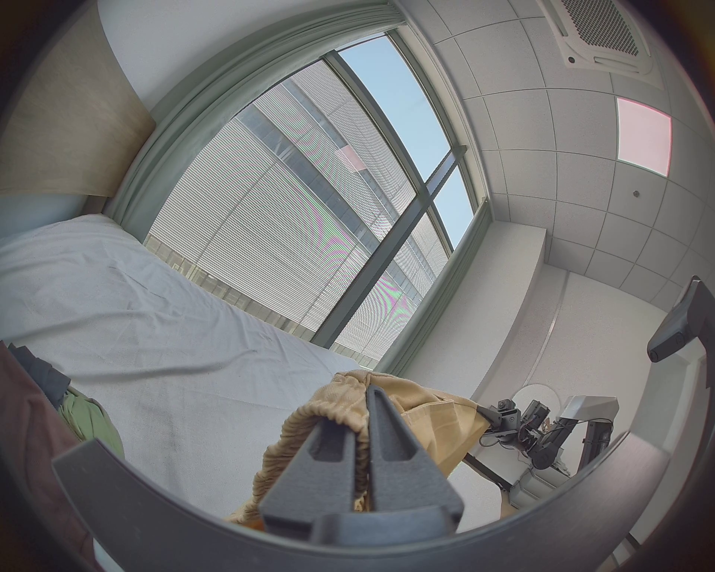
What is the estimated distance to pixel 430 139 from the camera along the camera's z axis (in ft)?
5.322

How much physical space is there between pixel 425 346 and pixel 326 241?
1.616 m

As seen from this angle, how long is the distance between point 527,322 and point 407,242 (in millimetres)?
2063

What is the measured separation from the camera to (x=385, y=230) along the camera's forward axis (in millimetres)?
1647

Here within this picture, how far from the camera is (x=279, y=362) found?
0.762 meters

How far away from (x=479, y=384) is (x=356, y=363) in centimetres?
124.6

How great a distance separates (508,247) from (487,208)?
60.5 centimetres

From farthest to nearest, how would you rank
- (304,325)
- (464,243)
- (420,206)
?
(464,243) → (420,206) → (304,325)

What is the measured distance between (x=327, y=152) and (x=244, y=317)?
45.79 inches

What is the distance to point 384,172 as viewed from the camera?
1.450 m

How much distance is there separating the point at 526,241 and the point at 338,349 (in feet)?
8.539

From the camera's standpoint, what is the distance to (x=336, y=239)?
1.392m

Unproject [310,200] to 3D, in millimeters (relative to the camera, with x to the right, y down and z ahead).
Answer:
(-305, -569, 1182)

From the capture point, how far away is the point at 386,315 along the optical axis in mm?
1844

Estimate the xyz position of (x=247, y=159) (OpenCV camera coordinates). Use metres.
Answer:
(-0.618, -0.720, 0.876)

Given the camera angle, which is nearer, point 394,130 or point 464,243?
point 394,130

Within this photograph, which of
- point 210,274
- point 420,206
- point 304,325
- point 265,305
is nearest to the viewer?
point 210,274

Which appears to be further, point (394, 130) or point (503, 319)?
point (503, 319)

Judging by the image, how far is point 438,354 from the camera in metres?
1.975

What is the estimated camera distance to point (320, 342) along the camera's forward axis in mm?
1482

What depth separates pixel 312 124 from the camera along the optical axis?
1.014 metres

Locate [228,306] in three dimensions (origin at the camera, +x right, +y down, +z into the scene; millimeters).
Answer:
(-660, 99, 875)
